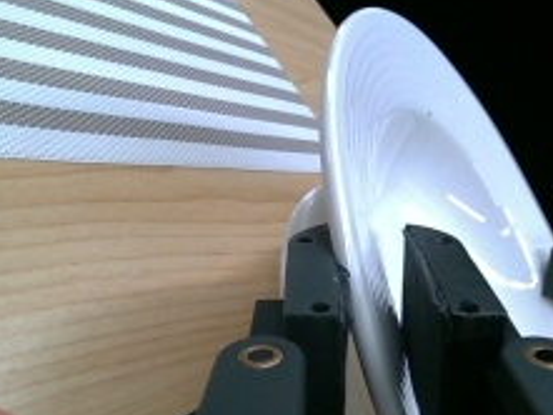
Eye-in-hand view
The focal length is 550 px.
The spot at pixel column 484, row 218 is how far from the camera (cm)?
23.2 cm
Tell me the depth offset from the spot at pixel column 356, row 276 to the spot at pixel column 131, row 171. [cm]
12.5 cm
What's the camera's distance to the spot at pixel column 236, row 196 (cm)?
25.2 cm
Camera distance of the spot at pixel column 143, row 193 (cm)?
21.2 cm
The spot at pixel column 106, row 28 or the spot at pixel column 329, row 366, farther from camera?
The spot at pixel column 106, row 28
Please compute the straight-line distance between the spot at pixel column 356, row 276 and the spot at pixel column 143, row 193. [cm]
13.8 cm
